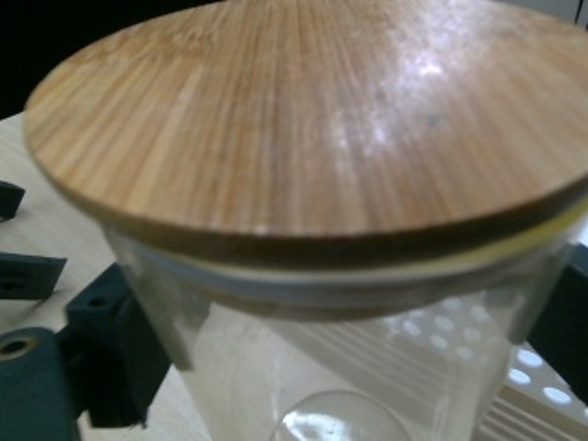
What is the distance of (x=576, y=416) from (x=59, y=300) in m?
0.253

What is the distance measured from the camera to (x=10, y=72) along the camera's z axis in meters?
0.766

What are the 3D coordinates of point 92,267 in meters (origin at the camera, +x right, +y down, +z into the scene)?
(-0.120, 0.028, 0.245)

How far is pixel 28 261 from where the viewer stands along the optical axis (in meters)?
0.207

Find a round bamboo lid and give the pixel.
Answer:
(331, 118)

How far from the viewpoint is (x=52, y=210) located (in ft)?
0.959

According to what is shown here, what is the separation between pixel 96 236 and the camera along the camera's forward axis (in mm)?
267

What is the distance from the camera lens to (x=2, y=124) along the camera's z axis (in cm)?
40.9

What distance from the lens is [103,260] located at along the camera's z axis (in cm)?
24.9

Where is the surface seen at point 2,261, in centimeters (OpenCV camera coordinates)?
(-13.9, 2.0, 19.8)

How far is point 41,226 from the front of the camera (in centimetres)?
27.9

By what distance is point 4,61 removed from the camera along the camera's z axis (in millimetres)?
753
